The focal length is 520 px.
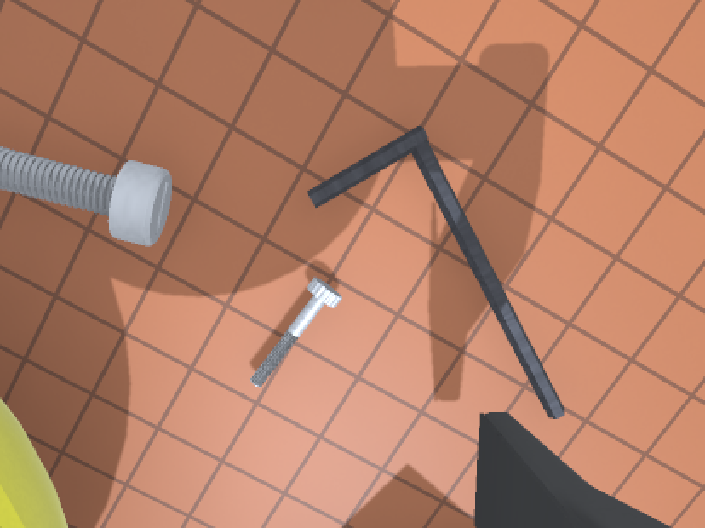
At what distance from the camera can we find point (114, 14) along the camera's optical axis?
3.85 inches

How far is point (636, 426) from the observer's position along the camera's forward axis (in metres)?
0.12

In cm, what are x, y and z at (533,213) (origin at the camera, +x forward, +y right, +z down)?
(11.4, 3.6, -1.0)

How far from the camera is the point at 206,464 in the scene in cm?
11.5

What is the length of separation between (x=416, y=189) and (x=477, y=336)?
0.03 meters

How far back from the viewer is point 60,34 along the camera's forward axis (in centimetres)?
9.7

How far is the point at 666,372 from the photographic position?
123 mm

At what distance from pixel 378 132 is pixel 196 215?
4.1 cm

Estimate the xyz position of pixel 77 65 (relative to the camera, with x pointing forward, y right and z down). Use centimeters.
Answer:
(9.8, -5.4, -3.9)

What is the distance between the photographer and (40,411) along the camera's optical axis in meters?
0.11

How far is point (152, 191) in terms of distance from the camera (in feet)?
0.30

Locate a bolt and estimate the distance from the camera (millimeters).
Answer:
[297, 327], 107 millimeters

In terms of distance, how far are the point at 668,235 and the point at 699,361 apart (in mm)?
29

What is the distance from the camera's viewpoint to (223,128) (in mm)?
104

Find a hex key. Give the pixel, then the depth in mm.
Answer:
(464, 239), 109 mm
